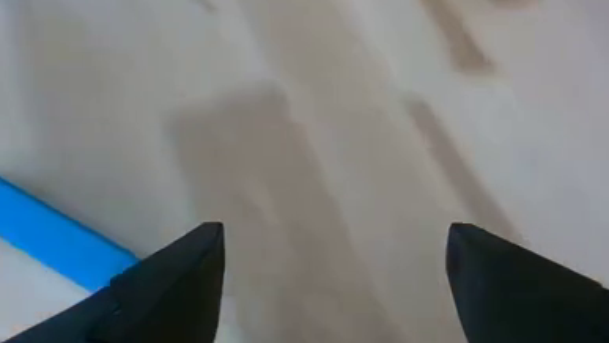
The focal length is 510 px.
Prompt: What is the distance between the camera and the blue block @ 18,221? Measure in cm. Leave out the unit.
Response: 14.7

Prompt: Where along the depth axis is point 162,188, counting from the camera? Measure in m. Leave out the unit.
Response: 0.180

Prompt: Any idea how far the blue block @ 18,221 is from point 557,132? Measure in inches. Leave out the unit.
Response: 7.6

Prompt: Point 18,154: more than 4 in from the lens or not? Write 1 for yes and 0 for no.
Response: 1

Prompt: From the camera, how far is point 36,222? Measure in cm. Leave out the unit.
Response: 14.7

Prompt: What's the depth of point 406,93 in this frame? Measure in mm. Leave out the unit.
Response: 203

